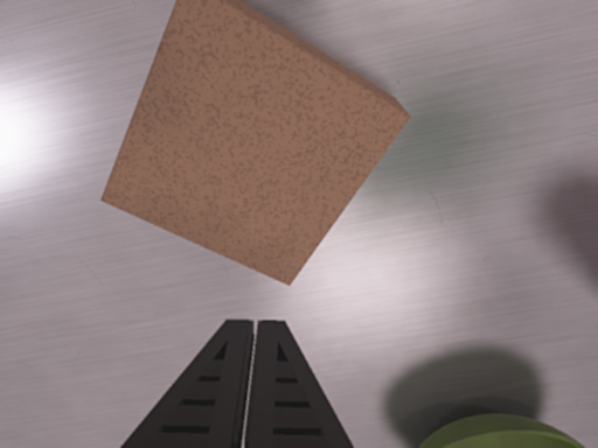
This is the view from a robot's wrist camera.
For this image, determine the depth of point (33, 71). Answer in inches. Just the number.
6.8
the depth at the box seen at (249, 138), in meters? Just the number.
0.155
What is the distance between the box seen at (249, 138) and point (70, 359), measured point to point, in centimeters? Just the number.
19.6
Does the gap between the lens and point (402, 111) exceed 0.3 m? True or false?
false
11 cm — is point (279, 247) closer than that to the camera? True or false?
false
